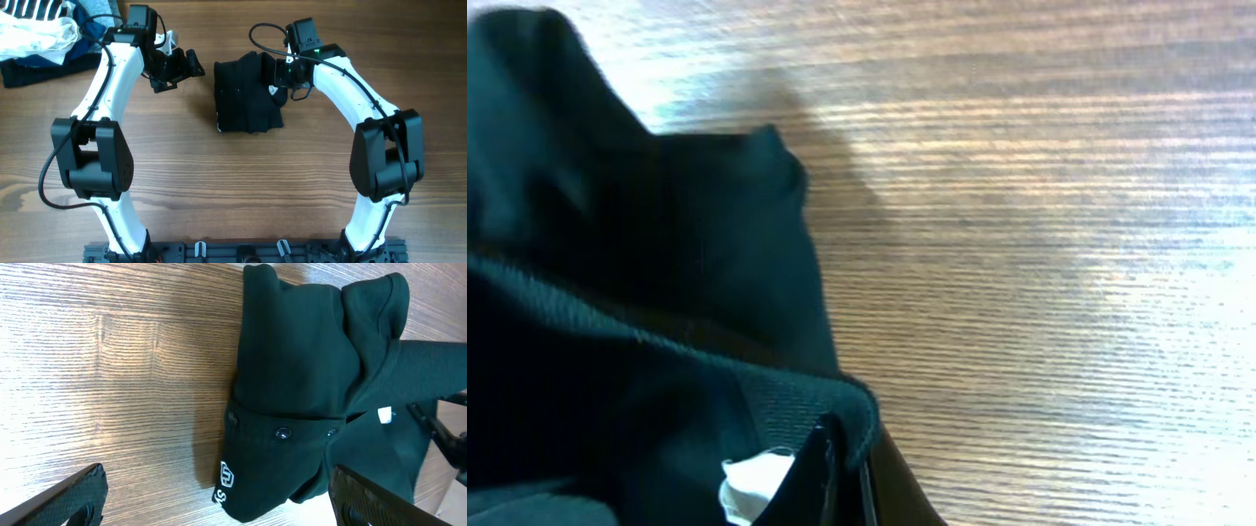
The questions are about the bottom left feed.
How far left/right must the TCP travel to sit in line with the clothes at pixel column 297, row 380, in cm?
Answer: Right: 5.3 cm.
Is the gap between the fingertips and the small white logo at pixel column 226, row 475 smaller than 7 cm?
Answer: No.
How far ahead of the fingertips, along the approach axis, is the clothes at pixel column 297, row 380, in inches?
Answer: About 3.3 in.
